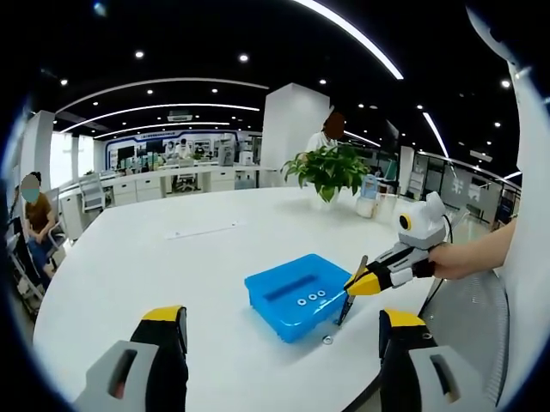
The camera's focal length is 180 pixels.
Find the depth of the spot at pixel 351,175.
727 millimeters
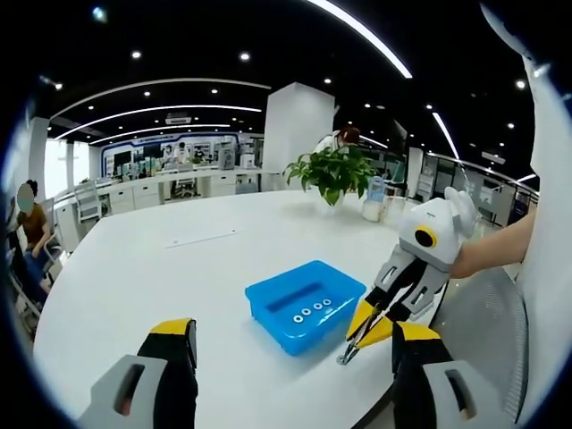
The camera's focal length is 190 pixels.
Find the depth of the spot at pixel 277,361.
210 millimeters
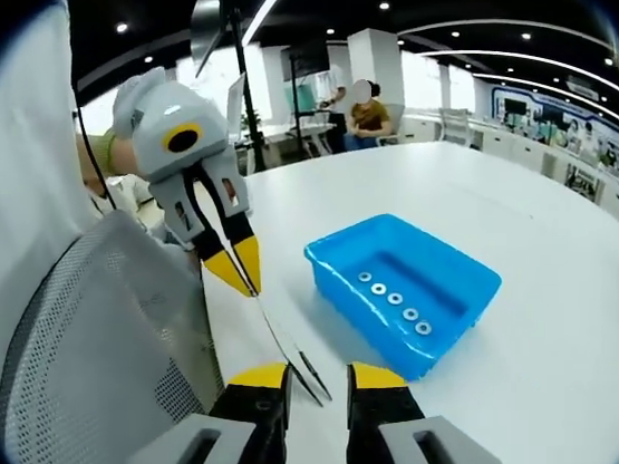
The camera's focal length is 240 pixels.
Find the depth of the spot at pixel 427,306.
209 millimeters
